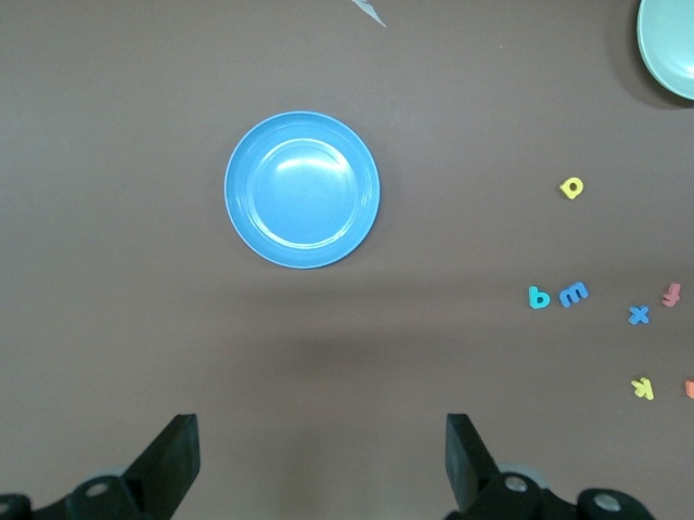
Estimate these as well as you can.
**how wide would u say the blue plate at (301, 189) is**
19.5 centimeters

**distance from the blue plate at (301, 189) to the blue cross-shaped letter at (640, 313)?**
49.9 centimeters

